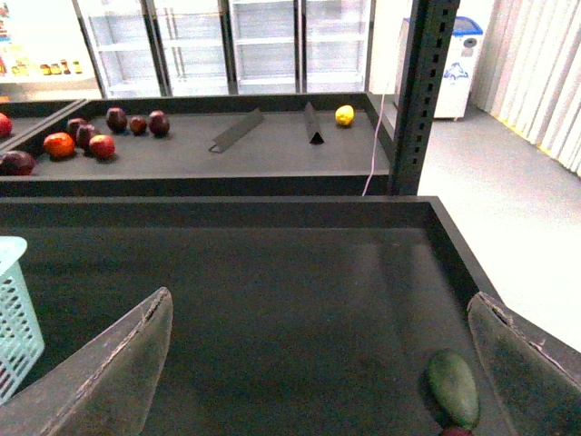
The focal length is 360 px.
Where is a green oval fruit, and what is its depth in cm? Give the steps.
Pixel: (453, 386)
Edges: (436, 399), (474, 380)
Size in the image = sqrt((474 - 436)**2 + (399 - 380)**2) = 42 px
True size ~ 5.2 cm
Distance = focal length * true size / size in the image = 360 * 5.2 / 42 = 44.6 cm
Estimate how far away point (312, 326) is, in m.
0.580
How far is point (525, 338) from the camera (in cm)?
7.8
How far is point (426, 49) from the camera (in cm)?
62.3
